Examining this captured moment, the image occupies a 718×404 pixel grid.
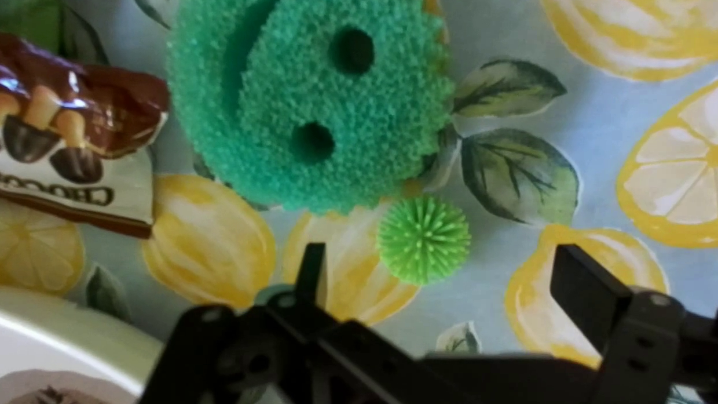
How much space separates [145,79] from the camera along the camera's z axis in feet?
0.565

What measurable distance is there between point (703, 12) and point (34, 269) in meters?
0.334

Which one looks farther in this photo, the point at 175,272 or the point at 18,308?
the point at 175,272

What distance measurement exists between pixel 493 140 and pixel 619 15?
0.203 ft

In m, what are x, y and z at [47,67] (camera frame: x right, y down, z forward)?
(-0.121, -0.052, 0.166)

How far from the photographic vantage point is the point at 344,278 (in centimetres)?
21.2

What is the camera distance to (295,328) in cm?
10.2

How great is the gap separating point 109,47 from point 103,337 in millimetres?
121

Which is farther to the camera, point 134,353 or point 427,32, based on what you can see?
point 134,353

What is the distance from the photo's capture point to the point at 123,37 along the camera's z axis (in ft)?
0.596

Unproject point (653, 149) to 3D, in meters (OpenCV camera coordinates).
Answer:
(0.118, -0.021, 0.169)

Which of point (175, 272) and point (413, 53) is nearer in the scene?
point (413, 53)

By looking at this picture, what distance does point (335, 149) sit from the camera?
150 mm

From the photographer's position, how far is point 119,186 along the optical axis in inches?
7.75

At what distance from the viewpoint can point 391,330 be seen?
219 mm

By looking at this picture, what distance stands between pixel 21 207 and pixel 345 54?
0.197 metres

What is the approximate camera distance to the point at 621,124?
167 millimetres
